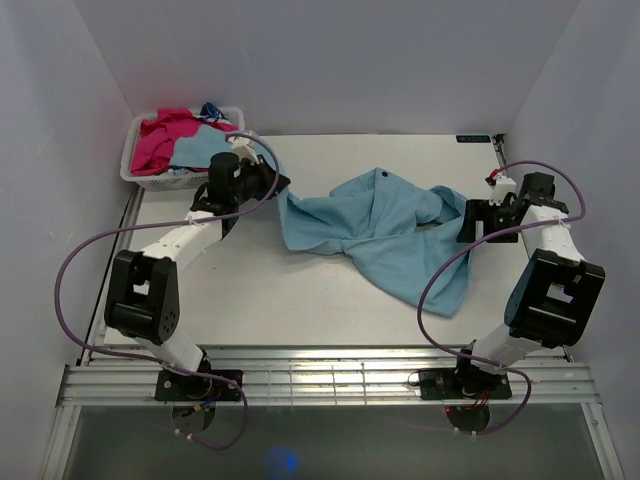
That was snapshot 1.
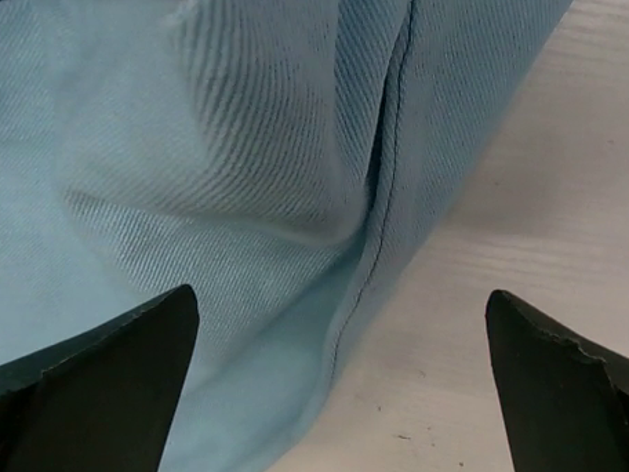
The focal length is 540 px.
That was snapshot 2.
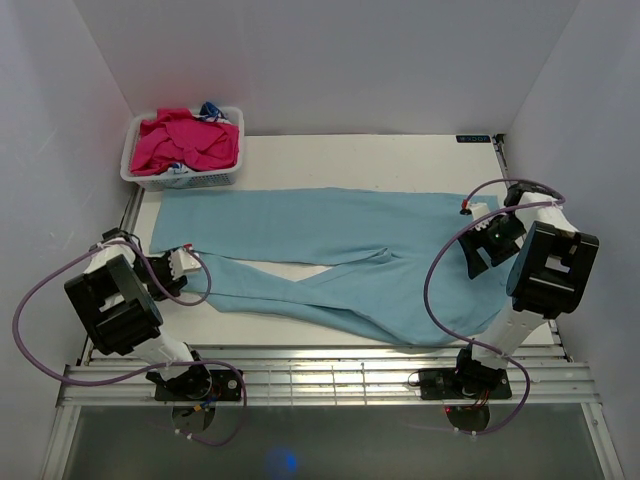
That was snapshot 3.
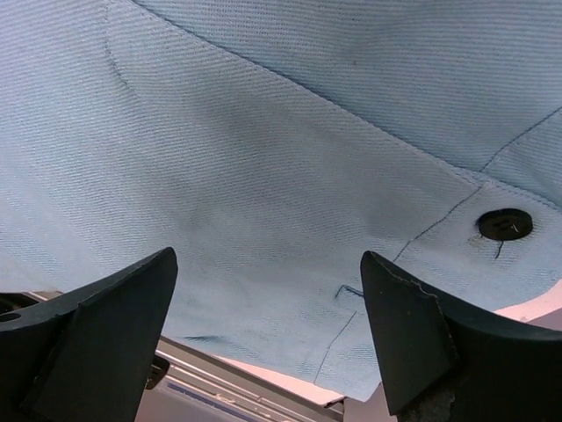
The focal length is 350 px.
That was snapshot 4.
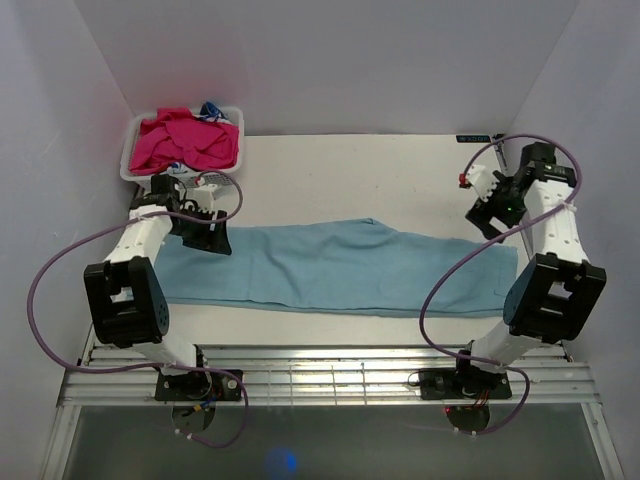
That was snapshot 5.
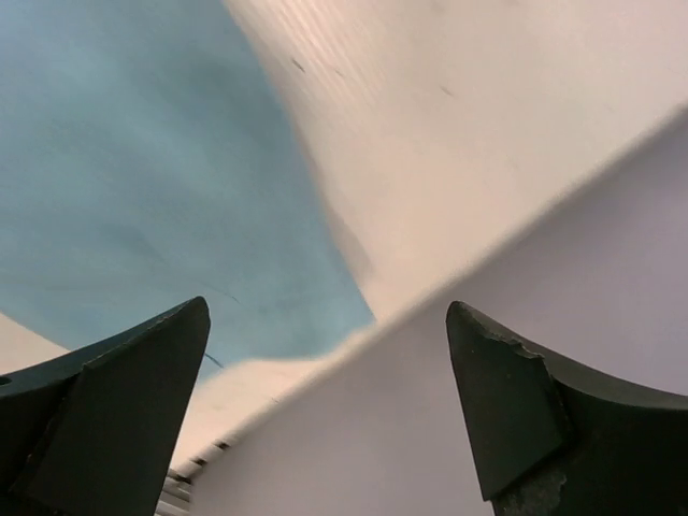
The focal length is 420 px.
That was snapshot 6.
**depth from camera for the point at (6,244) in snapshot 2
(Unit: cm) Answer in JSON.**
{"result_cm": 26.1}

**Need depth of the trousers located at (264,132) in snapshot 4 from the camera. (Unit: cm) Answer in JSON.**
{"result_cm": 13.8}

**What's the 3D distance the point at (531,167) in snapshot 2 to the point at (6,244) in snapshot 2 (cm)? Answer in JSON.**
{"result_cm": 23.3}

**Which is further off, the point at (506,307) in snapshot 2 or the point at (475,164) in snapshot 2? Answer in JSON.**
{"result": "point at (475,164) in snapshot 2"}

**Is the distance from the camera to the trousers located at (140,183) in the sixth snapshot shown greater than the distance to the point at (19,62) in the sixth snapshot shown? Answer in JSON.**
{"result": true}

